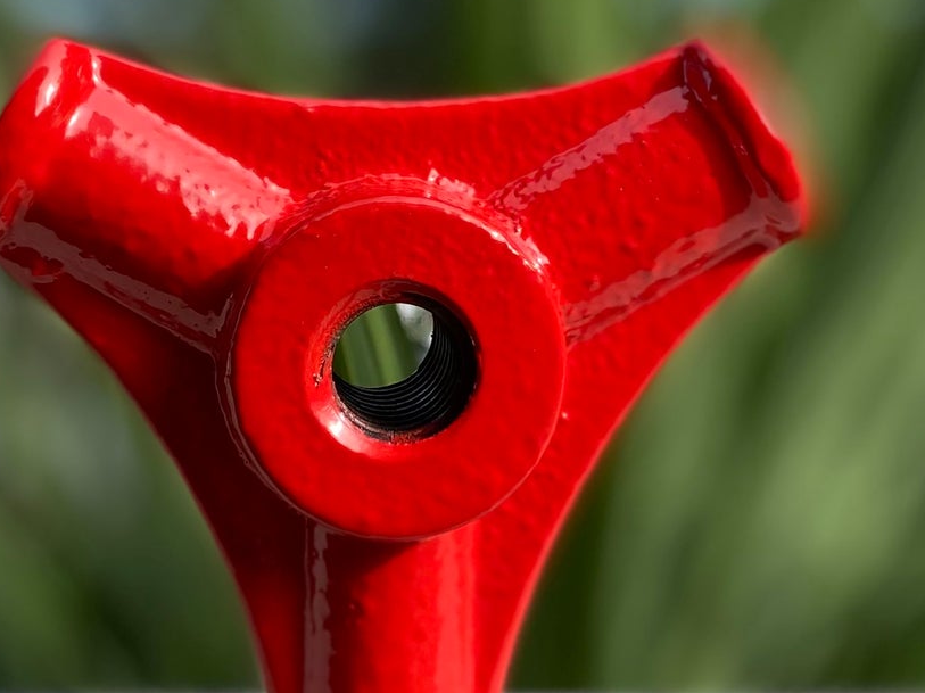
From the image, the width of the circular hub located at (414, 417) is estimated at 3 cm.
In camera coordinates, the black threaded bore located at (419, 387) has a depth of 24 cm.
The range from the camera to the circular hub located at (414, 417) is 23 cm.
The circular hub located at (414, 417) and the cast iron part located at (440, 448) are 1 cm apart.
